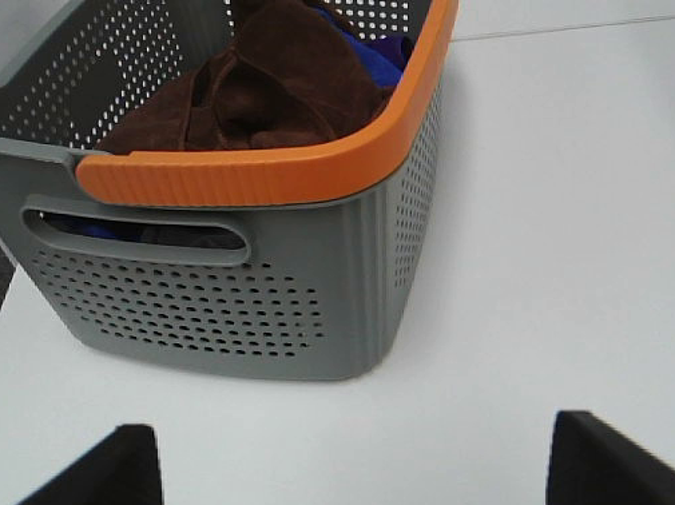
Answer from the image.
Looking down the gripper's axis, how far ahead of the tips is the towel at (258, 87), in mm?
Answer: Approximately 381 mm.
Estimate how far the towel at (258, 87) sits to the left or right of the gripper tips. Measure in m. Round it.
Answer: My estimate is 0.06 m left.
